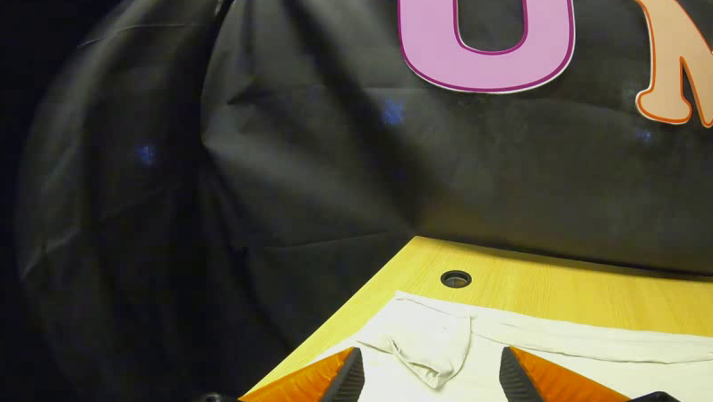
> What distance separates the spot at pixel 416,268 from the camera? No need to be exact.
49 centimetres
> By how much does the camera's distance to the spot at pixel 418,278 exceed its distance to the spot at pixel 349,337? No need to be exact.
12 centimetres
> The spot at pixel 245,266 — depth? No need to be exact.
65 centimetres
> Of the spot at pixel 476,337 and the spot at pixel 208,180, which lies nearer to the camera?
The spot at pixel 476,337
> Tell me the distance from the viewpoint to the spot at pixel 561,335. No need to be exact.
25 centimetres
